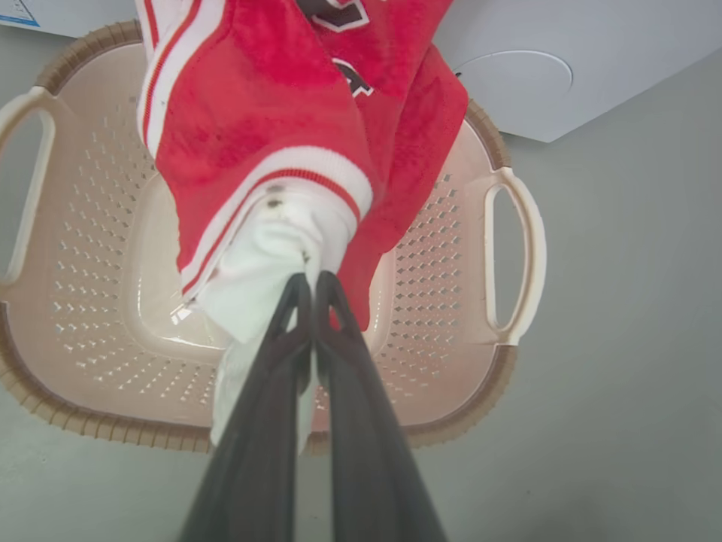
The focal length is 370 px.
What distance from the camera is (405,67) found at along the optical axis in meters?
0.198

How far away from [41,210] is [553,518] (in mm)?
543

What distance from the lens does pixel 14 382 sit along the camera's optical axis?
162 millimetres

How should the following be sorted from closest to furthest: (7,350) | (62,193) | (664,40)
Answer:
(7,350) → (62,193) → (664,40)

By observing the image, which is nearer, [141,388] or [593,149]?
[141,388]

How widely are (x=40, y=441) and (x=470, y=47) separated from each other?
1.564 feet

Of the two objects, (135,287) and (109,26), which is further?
(135,287)

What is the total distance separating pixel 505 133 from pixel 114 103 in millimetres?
382

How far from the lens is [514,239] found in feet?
1.459

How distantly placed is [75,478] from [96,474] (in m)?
0.017

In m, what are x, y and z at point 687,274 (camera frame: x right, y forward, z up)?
(0.431, 0.523, -0.004)

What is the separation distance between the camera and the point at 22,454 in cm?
27.1

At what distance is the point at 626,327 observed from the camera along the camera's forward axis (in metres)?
0.480

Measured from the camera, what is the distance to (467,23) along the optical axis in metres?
0.276

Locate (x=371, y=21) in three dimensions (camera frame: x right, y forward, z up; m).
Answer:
(0.006, 0.196, 0.135)

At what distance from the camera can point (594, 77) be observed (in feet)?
1.066

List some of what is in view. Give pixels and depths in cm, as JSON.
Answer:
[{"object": "clothes", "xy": [262, 120], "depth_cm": 13.1}]

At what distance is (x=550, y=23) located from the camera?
27.2 centimetres
